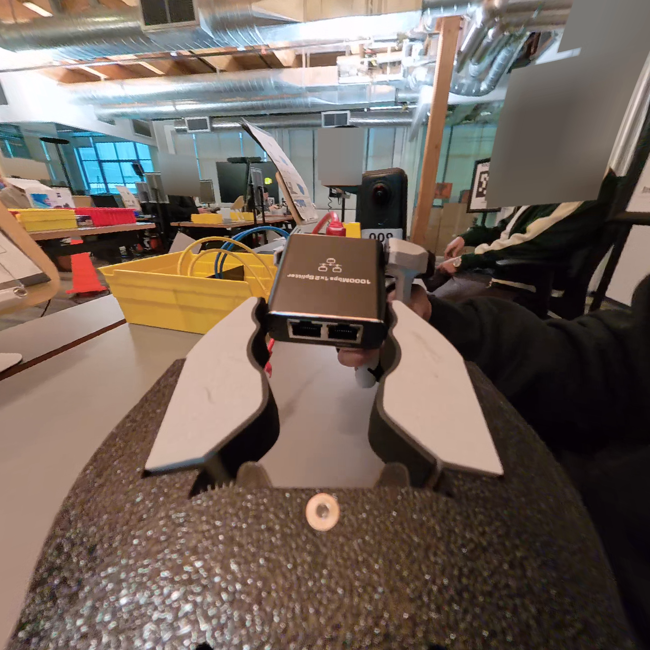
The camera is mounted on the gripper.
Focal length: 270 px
Please report the distance between the lens and the person at (x=527, y=246).
approx. 100.4 cm
how far is the red plug at (x=334, y=226) from the yellow bin at (x=176, y=295) in real life
approx. 29.9 cm
Determine the distance from the person at (x=527, y=246) to the grey table at (x=70, y=404).
approx. 129.9 cm
